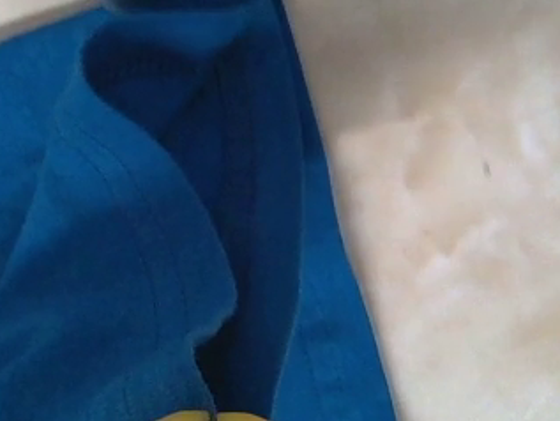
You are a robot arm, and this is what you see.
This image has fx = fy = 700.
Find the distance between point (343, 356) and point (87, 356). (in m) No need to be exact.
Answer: 0.07 meters
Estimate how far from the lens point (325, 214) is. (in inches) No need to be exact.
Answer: 7 inches
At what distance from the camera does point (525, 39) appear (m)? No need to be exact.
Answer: 0.16 meters
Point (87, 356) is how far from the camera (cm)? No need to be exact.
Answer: 15 centimeters
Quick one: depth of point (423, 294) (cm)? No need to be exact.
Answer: 17 centimeters
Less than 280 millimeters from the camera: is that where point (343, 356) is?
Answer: yes
